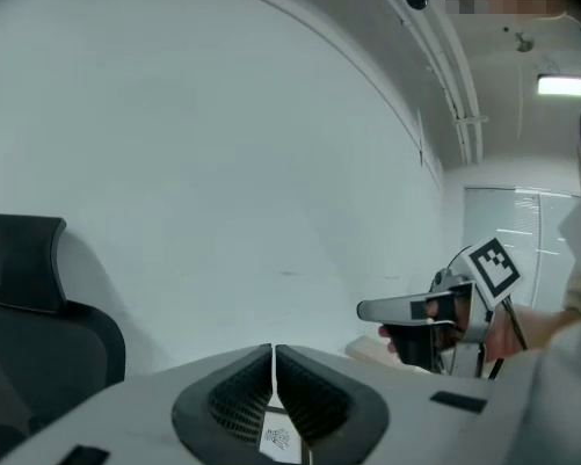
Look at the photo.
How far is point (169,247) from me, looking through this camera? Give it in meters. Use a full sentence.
The z-distance from the camera to point (169,247) is 0.335 m.
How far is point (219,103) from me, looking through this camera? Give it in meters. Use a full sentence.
The z-distance from the camera to point (219,103) is 0.388 m.
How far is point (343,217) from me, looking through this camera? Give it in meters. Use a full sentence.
The z-distance from the camera to point (343,217) is 0.667 m.
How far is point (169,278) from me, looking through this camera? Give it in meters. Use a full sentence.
The z-distance from the camera to point (169,278) is 0.332 m.
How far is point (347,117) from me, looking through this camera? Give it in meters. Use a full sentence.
The z-distance from the camera to point (347,117) is 0.683 m.
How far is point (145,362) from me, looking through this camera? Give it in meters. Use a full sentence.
The z-distance from the camera to point (145,362) is 0.276 m.
